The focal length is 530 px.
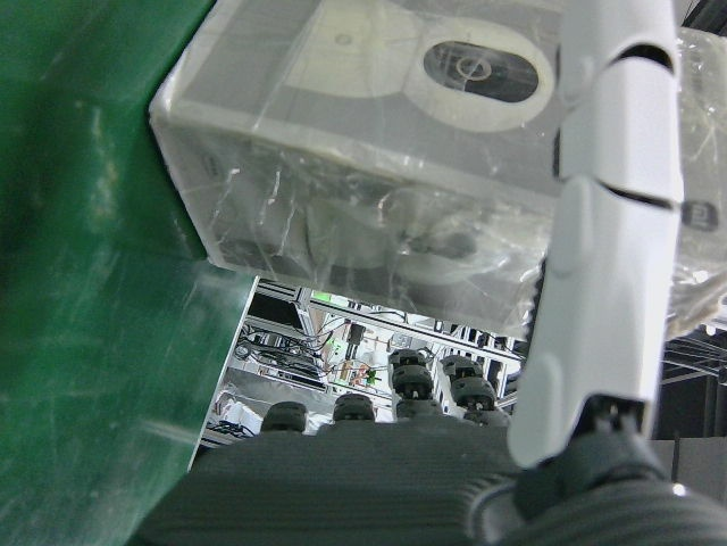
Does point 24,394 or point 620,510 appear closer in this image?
point 620,510

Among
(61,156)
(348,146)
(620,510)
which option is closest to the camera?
(620,510)

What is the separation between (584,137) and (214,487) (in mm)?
88

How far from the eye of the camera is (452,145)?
136 millimetres

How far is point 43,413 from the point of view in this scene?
13.6 cm

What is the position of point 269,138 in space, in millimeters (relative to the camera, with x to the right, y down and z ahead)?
(-25, -37, 141)

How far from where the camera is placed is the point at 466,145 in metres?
0.137

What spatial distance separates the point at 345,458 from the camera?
100 millimetres

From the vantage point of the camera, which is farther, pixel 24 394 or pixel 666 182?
pixel 24 394

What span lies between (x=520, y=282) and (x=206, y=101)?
102mm

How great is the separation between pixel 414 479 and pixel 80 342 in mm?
100

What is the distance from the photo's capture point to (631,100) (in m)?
0.085

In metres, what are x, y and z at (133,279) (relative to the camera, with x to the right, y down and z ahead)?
(-0.071, 0.001, 0.161)

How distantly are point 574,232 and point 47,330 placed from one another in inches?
4.75

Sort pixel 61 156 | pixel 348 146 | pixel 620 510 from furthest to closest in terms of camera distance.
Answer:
1. pixel 348 146
2. pixel 61 156
3. pixel 620 510

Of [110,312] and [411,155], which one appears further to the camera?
[110,312]

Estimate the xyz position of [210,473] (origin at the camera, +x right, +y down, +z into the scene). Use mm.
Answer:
(-29, 37, 98)

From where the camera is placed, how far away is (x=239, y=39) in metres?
0.160

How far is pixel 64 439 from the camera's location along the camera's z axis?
14.9 centimetres

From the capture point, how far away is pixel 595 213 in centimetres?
8.3

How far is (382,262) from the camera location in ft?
0.527

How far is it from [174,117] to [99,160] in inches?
0.84
